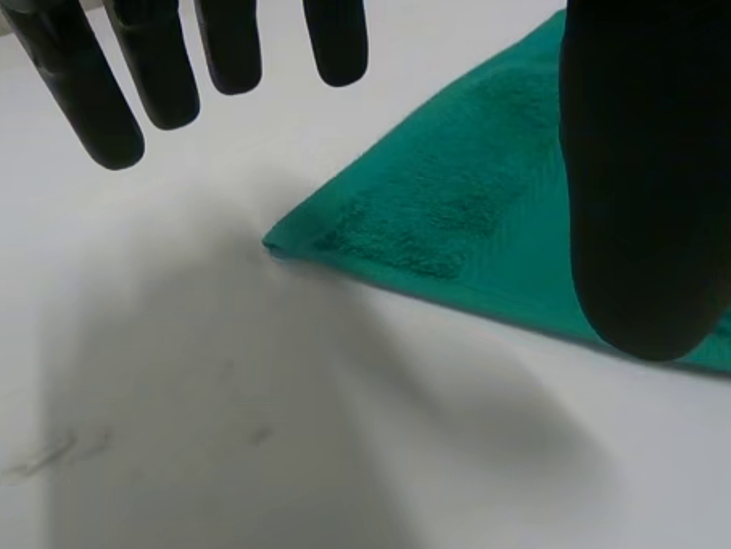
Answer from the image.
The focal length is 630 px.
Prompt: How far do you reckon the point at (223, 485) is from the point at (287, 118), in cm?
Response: roughly 19.4 cm

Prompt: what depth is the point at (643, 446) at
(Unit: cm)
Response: roughly 13.3 cm

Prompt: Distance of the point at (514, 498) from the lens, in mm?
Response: roughly 128 mm

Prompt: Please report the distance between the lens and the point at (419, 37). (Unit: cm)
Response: roughly 35.0 cm

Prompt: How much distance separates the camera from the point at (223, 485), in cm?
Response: roughly 14.0 cm

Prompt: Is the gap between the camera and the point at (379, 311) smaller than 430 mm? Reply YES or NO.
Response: YES

